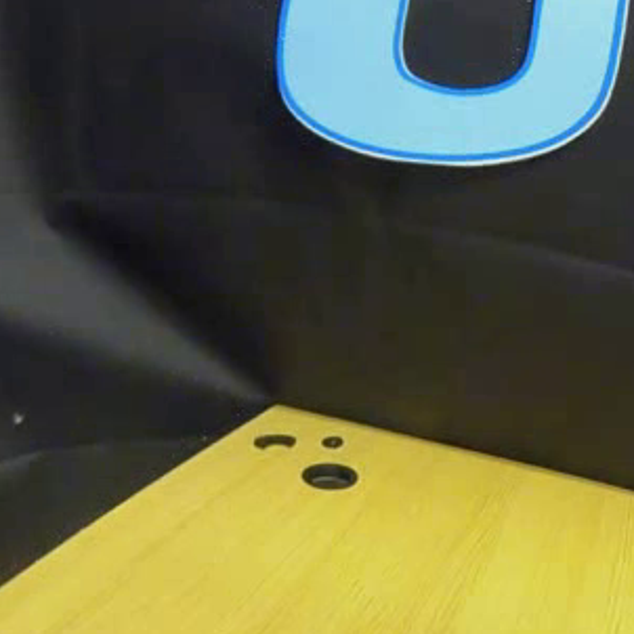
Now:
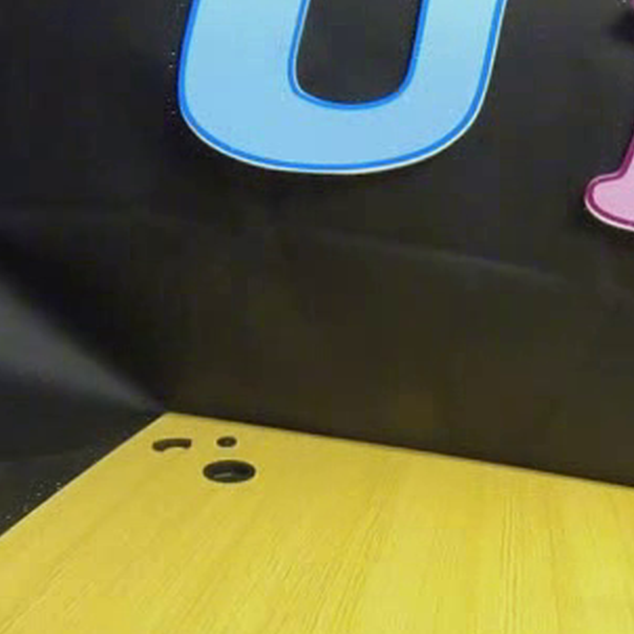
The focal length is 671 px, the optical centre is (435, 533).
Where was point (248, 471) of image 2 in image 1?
[350, 476]
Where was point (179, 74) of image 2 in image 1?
[278, 54]
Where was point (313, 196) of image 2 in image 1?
[429, 188]
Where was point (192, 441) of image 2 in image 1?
[295, 440]
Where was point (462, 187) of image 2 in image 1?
[592, 187]
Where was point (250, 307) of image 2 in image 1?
[363, 304]
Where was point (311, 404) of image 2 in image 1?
[425, 409]
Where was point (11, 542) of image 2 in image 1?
[91, 539]
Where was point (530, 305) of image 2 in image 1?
out of view
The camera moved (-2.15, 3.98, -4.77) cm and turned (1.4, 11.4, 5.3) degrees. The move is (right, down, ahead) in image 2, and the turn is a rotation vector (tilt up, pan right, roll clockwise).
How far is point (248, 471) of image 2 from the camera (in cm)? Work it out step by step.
Same point in image 1: (350, 476)
Lens distortion: too large to triangulate
Depth by eye ≈ 68.8 cm
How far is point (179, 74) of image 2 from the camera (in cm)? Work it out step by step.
Same point in image 1: (278, 54)
Lens distortion: too large to triangulate
Depth by eye ≈ 45.2 cm
